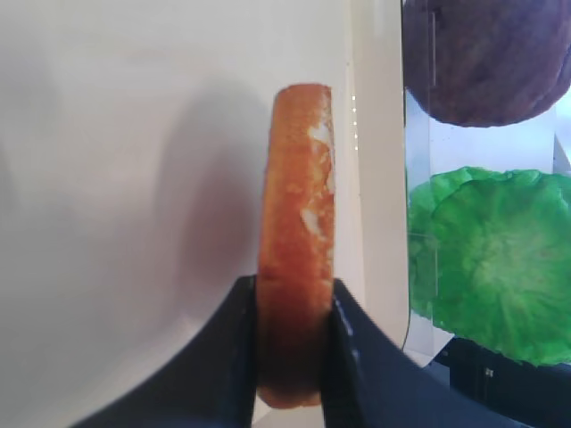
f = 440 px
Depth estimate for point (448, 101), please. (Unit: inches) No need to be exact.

about 9in

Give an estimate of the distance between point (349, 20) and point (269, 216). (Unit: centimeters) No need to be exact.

about 16cm

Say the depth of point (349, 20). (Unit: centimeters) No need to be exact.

about 22cm

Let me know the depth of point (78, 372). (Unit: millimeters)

about 140mm

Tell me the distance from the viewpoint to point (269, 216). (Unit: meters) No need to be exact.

about 0.10m

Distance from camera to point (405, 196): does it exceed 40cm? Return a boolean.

false

